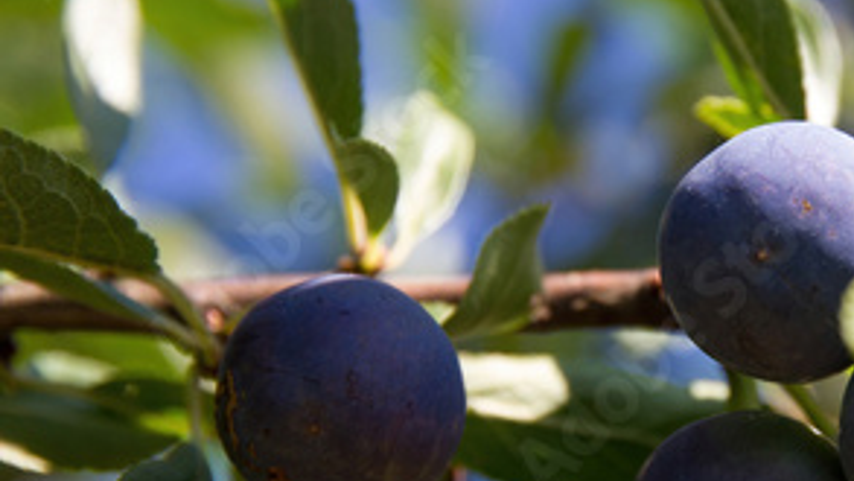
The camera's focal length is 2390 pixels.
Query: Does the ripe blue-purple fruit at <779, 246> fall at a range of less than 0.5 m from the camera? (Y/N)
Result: Y
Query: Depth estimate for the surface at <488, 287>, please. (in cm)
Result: That's 25.6 cm.
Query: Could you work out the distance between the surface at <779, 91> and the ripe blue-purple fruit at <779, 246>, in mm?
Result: 49 mm or so.
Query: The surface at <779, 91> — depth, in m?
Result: Around 0.267 m.
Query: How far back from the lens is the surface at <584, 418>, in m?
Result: I'd say 0.279 m.
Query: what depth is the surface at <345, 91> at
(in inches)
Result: The depth is 10.8 in.
